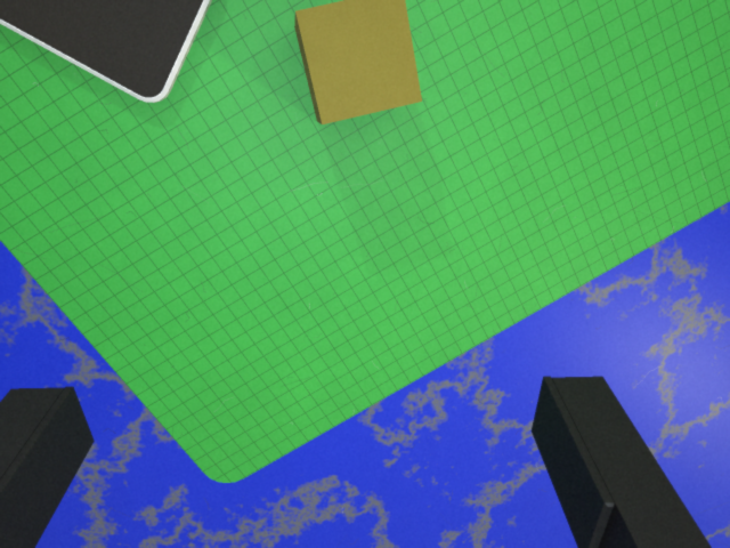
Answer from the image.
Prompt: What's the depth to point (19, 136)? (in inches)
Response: 10

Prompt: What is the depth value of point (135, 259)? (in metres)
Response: 0.27

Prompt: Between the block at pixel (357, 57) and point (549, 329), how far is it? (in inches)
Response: 8

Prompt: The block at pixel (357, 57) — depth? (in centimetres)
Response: 21

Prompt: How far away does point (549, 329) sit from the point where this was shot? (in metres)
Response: 0.32

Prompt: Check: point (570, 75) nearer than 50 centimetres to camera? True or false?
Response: true

